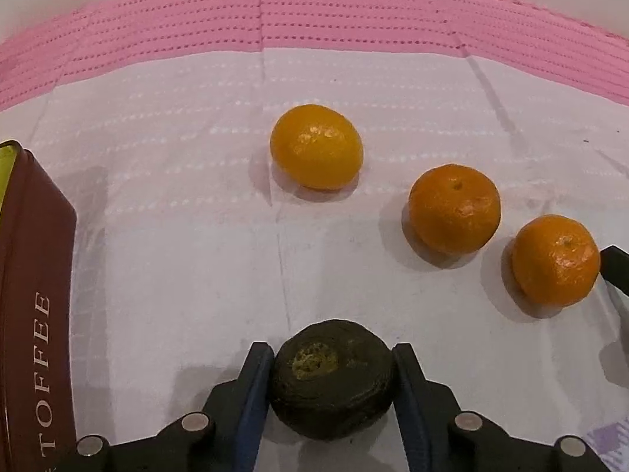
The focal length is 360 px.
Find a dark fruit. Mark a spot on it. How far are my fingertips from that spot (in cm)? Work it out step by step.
Where the fingertips would meet: pixel (331, 355), depth: about 13.1 cm
Dark fruit: pixel (333, 382), depth: about 9.9 cm
Forward = object depth - fingertip depth = 9.9 - 13.1 = -3.2 cm
Right of the fingertips: about 0.0 cm
Down from the fingertips: about -0.1 cm
Total distance = sqrt(forward^2 + right^2 + down^2) = sqrt((-3.2)^2 + 0.0^2 + (-0.1)^2) = 3.2 cm
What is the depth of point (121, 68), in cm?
18.9
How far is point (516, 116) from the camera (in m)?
0.196
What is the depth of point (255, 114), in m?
0.175
